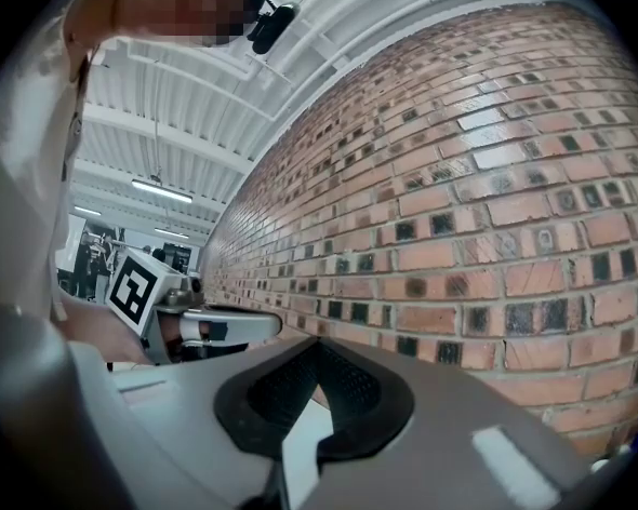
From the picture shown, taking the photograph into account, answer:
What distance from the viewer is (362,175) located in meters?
0.458

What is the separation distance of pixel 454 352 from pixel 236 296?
4.073 feet

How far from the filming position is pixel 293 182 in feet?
2.613

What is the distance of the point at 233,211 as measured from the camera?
199.5cm

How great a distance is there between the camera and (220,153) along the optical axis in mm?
1941

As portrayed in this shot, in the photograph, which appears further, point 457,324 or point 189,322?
point 457,324

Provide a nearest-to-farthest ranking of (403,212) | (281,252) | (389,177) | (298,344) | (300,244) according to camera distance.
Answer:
(298,344), (403,212), (389,177), (300,244), (281,252)

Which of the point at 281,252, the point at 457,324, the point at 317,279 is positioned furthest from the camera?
the point at 281,252

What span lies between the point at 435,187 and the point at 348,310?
1.148 feet

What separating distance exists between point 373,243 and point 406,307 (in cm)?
16.5

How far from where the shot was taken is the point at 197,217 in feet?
12.967

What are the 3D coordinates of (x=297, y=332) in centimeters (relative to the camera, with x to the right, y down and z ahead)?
(-7.1, 26.1, 51.7)

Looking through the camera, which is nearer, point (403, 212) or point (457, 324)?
point (457, 324)

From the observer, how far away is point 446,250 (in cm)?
26.2

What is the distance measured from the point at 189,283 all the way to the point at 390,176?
1.544 ft

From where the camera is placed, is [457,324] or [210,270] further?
[210,270]

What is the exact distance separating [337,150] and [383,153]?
22.9cm

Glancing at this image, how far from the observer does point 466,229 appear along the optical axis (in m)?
0.238

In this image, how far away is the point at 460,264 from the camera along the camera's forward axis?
23.8cm

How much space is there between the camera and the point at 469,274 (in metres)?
0.222

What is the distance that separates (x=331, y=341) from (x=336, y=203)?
1.565 ft

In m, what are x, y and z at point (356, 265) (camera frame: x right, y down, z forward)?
(0.095, 0.026, 0.408)

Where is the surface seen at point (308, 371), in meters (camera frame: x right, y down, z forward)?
(-0.007, 0.075, 0.092)
